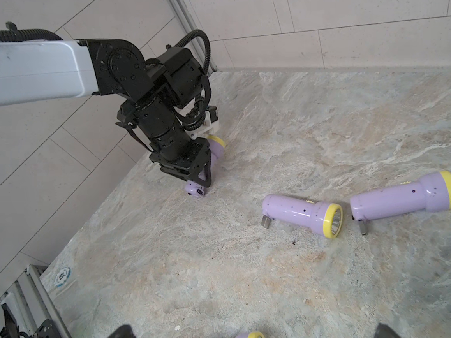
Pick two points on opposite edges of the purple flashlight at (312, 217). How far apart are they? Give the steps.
Real size ≈ 12.2 cm
Edges: (262, 209), (341, 222)
Size in the image = √((341 - 262)² + (222 - 209)²) = 80 px
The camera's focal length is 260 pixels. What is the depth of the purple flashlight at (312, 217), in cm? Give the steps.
Distance = focal length × real size / size in the image = 260 × 12.2 / 80 = 39.6 cm
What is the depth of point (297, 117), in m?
0.564
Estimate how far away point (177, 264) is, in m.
0.475
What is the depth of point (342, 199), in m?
0.413
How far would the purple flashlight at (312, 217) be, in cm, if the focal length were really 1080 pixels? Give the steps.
Distance = focal length × real size / size in the image = 1080 × 12.2 / 80 = 164.7 cm
